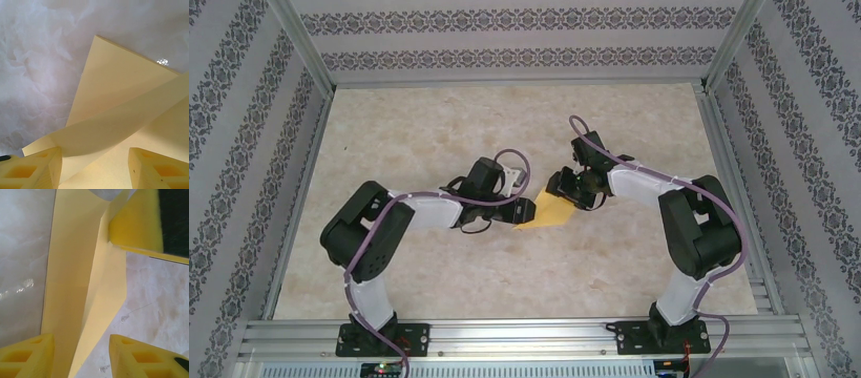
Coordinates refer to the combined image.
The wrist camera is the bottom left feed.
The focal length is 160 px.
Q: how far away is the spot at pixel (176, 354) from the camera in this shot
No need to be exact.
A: Around 3 in.
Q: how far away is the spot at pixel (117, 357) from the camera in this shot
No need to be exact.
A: Around 3 in.
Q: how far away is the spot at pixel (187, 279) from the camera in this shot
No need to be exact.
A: Around 12 in.
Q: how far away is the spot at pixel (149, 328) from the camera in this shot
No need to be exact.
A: Around 8 in.
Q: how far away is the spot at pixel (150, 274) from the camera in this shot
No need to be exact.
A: Around 8 in.
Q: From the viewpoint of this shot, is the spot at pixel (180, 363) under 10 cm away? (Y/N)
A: Y
